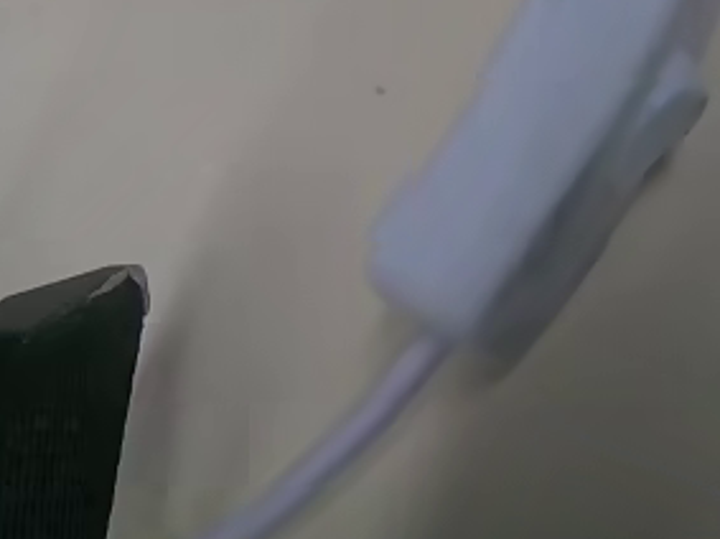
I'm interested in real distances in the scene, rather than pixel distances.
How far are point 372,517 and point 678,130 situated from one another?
5.2 centimetres

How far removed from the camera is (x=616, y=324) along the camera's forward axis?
106 mm

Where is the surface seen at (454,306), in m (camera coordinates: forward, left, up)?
(0.090, -0.008, -0.003)

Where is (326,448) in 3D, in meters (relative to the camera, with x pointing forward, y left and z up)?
(0.111, 0.003, -0.019)

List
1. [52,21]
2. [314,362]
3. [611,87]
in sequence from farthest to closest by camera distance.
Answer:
[52,21]
[314,362]
[611,87]

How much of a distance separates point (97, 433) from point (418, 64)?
60 millimetres

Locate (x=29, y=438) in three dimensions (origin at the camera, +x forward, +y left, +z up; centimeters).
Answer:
(7.6, 2.4, -1.2)

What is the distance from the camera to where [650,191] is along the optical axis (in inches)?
4.32

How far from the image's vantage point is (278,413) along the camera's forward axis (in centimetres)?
11.5

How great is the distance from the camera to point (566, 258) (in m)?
0.10

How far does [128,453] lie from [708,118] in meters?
0.08

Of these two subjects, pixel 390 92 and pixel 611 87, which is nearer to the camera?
pixel 611 87

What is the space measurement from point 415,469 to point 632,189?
0.04 meters

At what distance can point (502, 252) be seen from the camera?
8.9 centimetres

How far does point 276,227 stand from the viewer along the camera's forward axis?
0.12 meters

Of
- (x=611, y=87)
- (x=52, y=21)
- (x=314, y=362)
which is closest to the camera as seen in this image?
(x=611, y=87)

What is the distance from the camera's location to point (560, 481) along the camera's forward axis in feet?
0.34

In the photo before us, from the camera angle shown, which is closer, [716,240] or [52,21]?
[716,240]

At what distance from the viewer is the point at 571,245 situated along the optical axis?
0.10m

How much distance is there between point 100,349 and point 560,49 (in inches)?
1.99

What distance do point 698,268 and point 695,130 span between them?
16mm

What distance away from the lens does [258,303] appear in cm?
12.0
